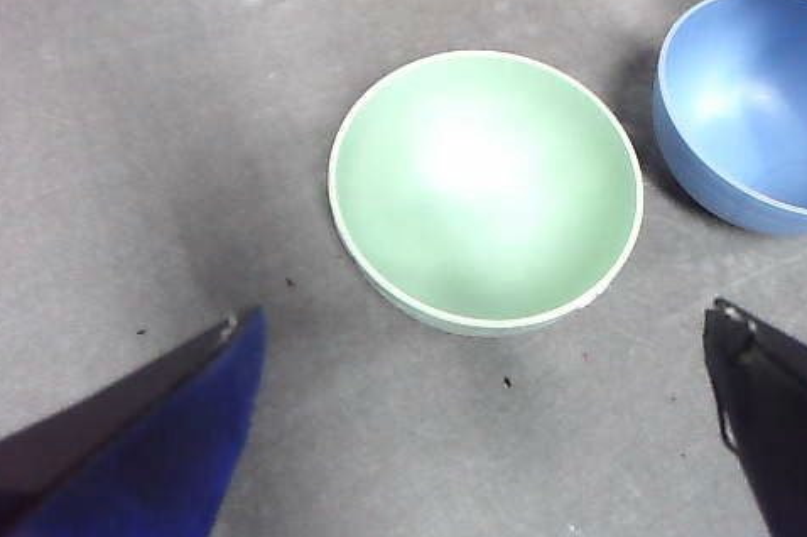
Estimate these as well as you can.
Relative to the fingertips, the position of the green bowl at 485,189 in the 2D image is higher.
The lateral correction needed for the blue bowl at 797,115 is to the right.
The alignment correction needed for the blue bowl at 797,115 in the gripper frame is 19 cm right and 6 cm down.
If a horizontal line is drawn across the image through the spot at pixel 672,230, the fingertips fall below it.
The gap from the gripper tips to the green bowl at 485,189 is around 30 cm.
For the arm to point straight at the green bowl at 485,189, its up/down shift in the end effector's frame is 9 cm down.
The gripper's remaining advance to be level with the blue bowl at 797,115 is 34 cm.
